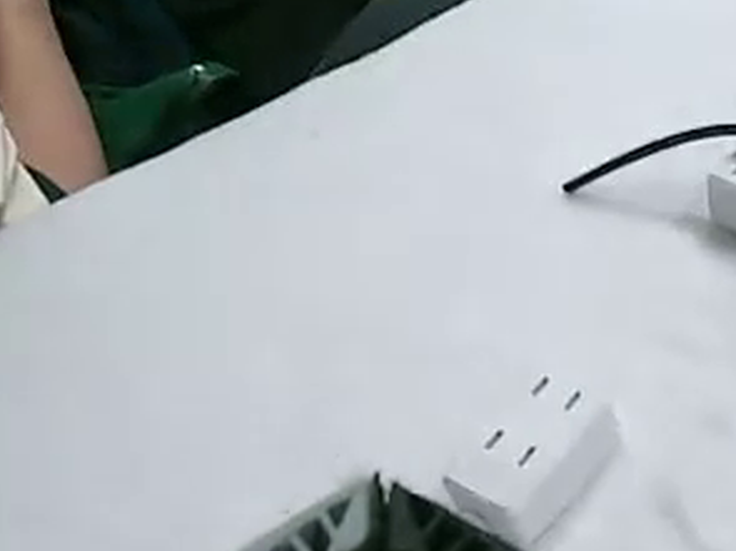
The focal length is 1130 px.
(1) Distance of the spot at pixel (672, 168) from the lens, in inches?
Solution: 13.5 inches
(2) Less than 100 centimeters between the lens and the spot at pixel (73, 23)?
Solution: Yes
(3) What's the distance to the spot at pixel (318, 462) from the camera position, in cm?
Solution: 31.3 centimeters
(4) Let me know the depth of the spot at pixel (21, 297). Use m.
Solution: 0.391 meters
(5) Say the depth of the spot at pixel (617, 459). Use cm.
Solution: 28.6 centimeters
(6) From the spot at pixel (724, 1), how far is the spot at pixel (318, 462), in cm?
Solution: 21.2 centimeters
